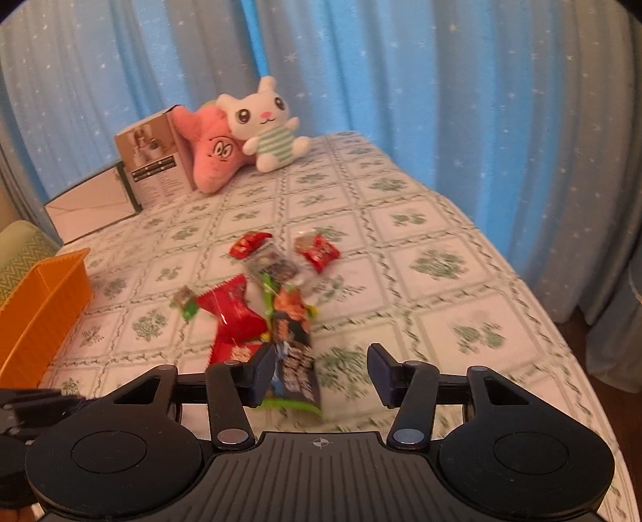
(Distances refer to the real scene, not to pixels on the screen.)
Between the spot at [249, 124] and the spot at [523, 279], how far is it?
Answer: It's about 42.3 in.
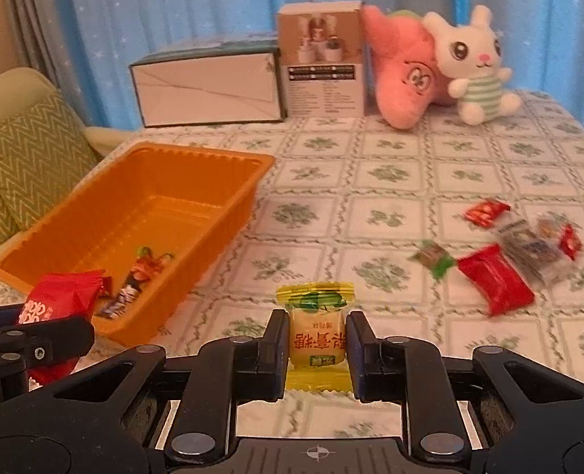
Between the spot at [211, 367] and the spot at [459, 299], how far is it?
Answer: It's about 12.2 in.
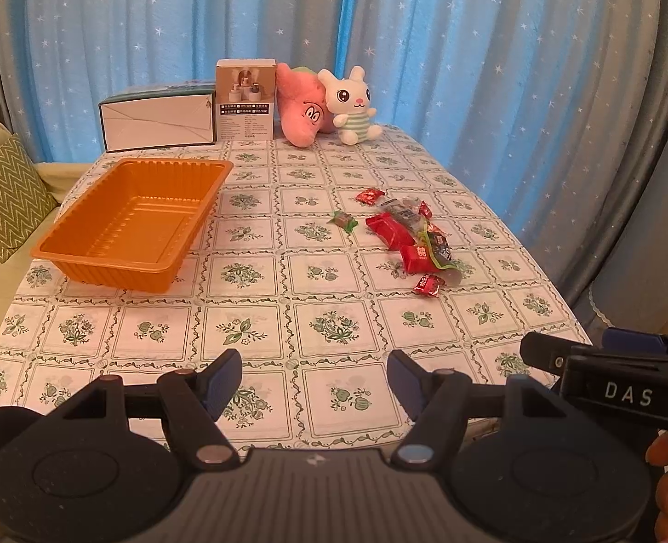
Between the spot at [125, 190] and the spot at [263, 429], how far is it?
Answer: It's about 18.0 in.
